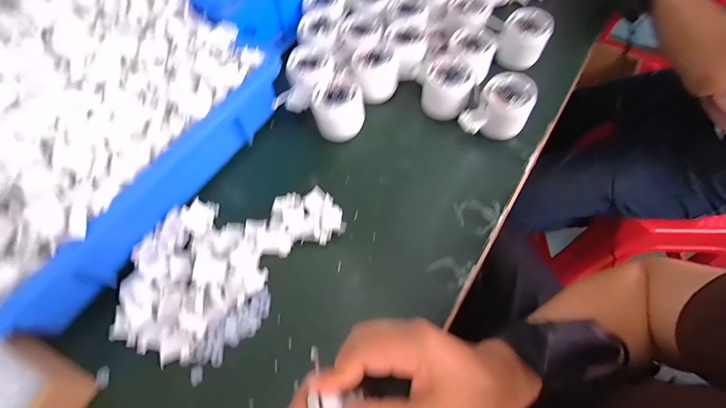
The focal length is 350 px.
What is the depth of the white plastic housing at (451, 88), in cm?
43.7
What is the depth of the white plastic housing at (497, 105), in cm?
41.6
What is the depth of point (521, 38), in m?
0.44
